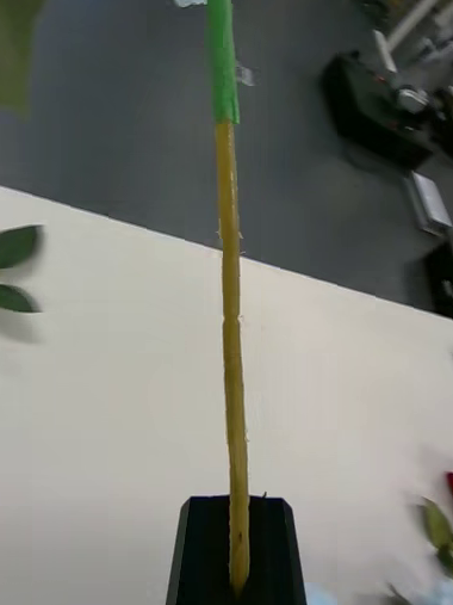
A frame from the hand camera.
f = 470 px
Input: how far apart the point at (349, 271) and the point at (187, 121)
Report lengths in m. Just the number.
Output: 0.99
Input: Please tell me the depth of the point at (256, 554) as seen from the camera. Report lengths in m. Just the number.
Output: 0.09
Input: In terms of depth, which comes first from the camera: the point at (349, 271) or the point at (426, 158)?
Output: point at (349, 271)
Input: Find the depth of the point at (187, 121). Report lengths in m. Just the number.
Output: 2.01
